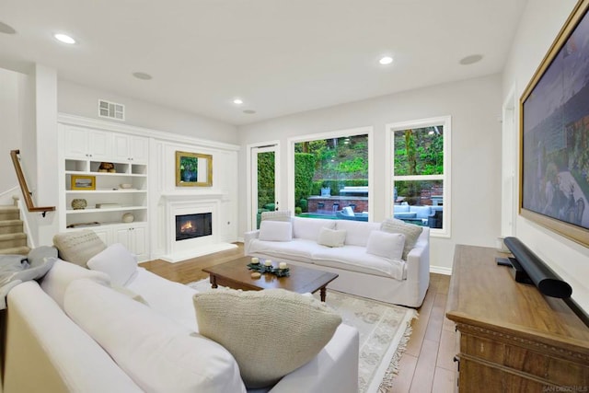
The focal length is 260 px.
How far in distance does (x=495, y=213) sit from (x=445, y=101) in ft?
5.58

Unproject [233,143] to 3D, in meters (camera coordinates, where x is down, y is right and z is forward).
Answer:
(-1.28, -1.46, 6.31)

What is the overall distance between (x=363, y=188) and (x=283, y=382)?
409cm

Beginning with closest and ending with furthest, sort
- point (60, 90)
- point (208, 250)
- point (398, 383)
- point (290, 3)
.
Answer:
point (398, 383) < point (290, 3) < point (60, 90) < point (208, 250)

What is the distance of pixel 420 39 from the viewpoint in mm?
2703

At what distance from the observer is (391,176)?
4.32 meters

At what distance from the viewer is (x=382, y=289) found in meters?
2.95

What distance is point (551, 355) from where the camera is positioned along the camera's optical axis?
2.88ft

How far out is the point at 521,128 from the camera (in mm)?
1969

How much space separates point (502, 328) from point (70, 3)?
11.7ft

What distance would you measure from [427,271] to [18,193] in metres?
6.28

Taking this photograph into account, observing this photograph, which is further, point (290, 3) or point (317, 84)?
point (317, 84)

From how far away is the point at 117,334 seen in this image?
34.3 inches

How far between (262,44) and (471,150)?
3.09 meters

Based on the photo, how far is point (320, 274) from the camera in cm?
258

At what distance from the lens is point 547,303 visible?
1144mm

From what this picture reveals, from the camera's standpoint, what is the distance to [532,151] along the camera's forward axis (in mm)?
1649

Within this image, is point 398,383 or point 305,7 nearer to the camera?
point 398,383

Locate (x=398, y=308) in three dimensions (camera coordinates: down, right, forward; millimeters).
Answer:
(1189, 1097, 2797)

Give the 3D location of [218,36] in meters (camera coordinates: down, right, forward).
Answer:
(-1.62, -0.77, 2.66)

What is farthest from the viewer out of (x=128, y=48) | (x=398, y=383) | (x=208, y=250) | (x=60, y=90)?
(x=208, y=250)

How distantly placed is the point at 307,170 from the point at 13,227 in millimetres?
4698

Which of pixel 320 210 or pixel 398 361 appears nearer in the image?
pixel 398 361
